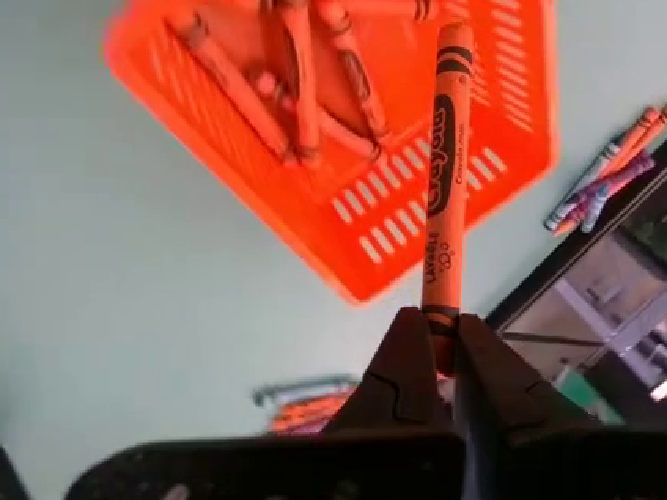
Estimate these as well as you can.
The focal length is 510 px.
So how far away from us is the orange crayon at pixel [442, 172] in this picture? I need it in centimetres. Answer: 10.6 centimetres
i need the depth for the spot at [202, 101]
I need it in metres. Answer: 0.144 metres
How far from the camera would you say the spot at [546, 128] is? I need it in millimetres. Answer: 198 millimetres
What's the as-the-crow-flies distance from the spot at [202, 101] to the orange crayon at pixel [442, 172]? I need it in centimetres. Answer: 7.4 centimetres
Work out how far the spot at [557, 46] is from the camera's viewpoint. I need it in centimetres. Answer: 24.8 centimetres
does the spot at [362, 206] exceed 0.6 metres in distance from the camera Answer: no
